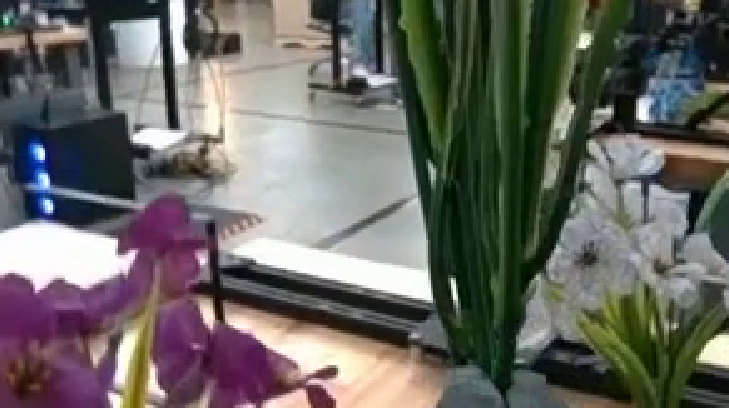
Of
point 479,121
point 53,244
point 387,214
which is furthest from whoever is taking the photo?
point 387,214

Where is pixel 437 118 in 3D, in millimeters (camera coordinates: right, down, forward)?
(10, -11, 107)

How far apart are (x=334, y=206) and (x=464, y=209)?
3910 millimetres

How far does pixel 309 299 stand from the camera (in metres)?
0.898

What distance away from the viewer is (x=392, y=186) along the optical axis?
4.336 metres

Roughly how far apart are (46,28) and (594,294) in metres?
3.804

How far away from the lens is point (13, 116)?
11.897 feet

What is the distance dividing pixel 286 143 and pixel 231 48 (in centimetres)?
120.1

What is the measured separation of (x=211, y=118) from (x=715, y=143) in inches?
147.85

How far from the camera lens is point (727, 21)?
8.644 ft

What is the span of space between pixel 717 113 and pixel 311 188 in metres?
2.656

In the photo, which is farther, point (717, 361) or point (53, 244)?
point (717, 361)

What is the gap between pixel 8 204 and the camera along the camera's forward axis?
13.092 feet

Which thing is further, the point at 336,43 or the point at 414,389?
the point at 336,43

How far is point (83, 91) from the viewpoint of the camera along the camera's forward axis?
4.109 meters

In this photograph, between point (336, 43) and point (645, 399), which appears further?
point (336, 43)

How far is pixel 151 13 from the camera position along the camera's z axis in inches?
173.30

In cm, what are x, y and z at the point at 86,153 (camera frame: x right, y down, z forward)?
(-121.8, -21.2, 372.5)

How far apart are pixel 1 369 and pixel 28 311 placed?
0.062 ft

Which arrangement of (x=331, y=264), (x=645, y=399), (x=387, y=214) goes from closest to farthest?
(x=645, y=399) → (x=331, y=264) → (x=387, y=214)

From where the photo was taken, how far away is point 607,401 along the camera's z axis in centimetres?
69.3

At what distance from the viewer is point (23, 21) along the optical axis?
3.742 metres

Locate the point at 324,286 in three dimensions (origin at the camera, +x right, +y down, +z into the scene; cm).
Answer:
(-4.3, 9.5, 92.1)
